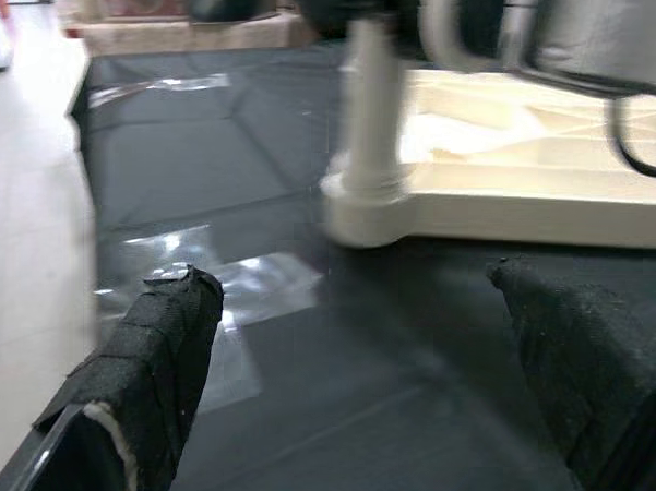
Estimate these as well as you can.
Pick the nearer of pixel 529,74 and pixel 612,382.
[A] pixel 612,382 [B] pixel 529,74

A

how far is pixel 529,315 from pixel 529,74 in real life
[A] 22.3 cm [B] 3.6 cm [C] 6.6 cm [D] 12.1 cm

D

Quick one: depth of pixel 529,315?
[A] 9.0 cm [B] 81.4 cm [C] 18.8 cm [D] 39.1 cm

A

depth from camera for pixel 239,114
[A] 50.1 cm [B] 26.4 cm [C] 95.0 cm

A

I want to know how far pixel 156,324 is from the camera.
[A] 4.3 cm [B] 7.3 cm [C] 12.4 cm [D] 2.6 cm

B

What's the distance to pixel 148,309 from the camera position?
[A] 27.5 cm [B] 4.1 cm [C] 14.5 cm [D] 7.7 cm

D

